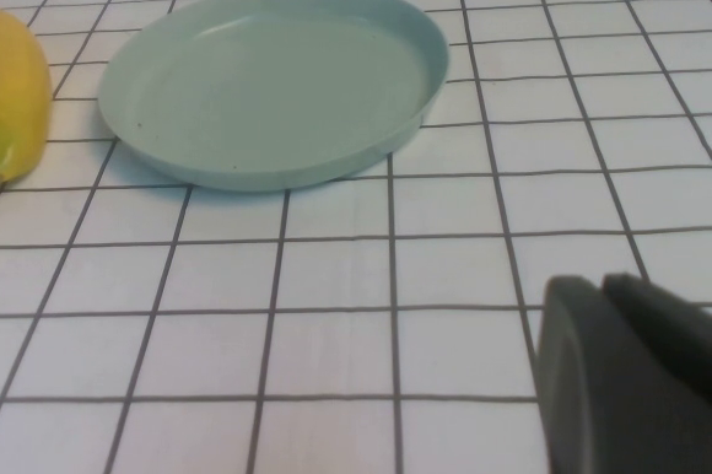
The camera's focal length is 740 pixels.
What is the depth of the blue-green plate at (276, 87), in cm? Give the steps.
Real size ≈ 18.4 cm
Edges: (98, 102), (445, 73)
Size in pixels = √((445 − 98)² + (102 − 73)²) = 348 px
Depth = focal length × real size / size in pixels = 740 × 18.4 / 348 = 39.1 cm
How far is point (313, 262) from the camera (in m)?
0.32
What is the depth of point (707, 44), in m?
0.42
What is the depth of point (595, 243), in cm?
31.2
